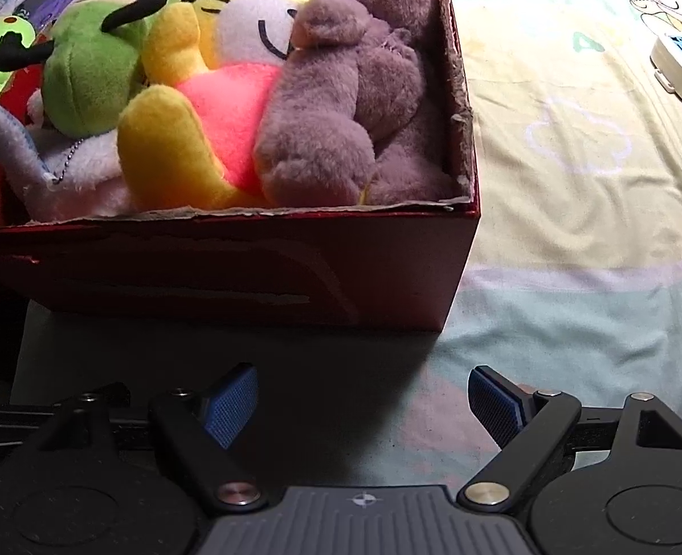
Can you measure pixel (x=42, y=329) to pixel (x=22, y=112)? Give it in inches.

The distance is about 7 in.

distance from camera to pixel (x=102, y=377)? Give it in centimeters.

Maybe 26 cm.

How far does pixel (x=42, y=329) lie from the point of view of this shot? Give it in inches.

Close to 11 in.

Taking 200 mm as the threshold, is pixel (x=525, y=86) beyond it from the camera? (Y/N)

Y.

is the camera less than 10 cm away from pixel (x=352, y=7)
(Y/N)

N.

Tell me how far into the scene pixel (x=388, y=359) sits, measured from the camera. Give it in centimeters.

Roughly 24 cm.

